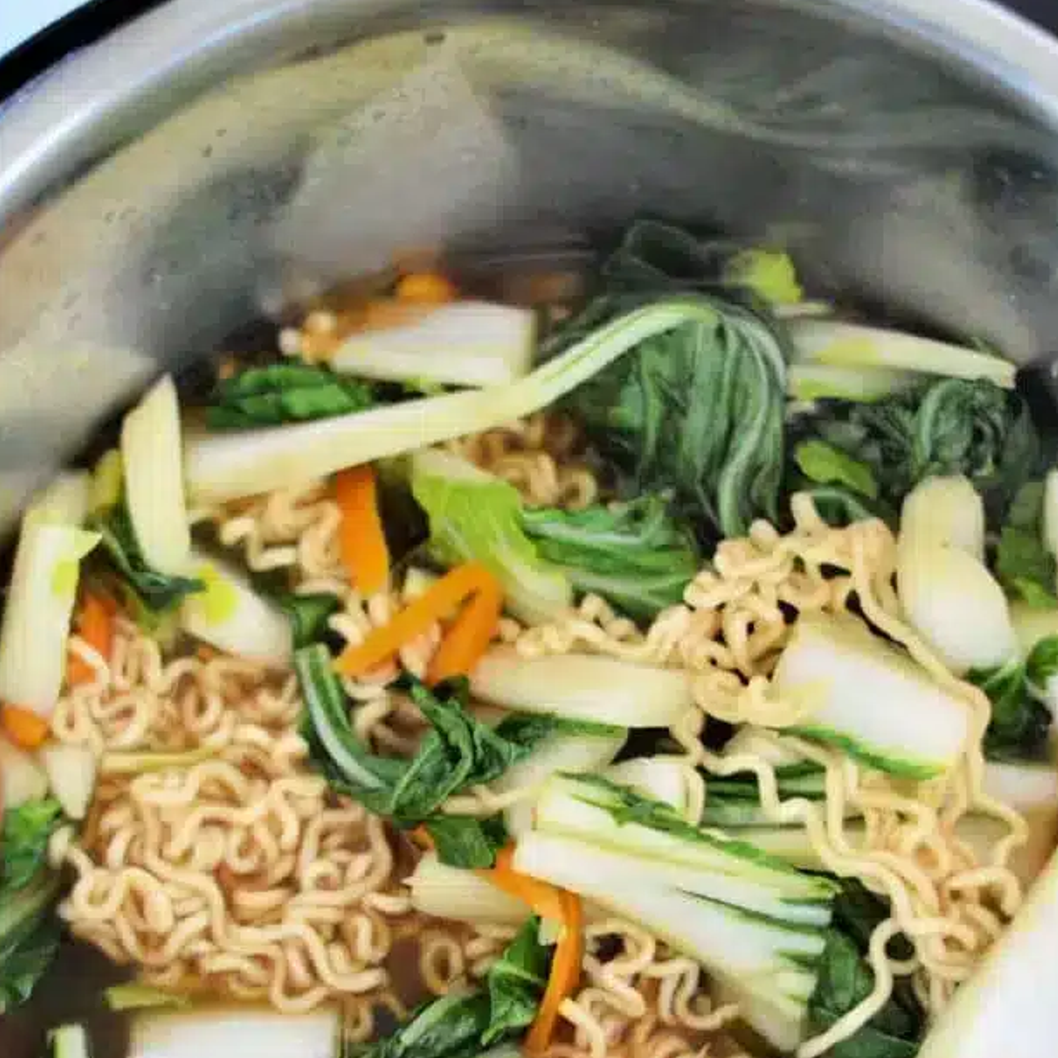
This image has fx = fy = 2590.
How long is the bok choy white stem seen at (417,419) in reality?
0.101 m, roughly.

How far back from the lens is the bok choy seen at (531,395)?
It's 0.479 m away.

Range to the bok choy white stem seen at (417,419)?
It's roughly 0.475 m from the lens.

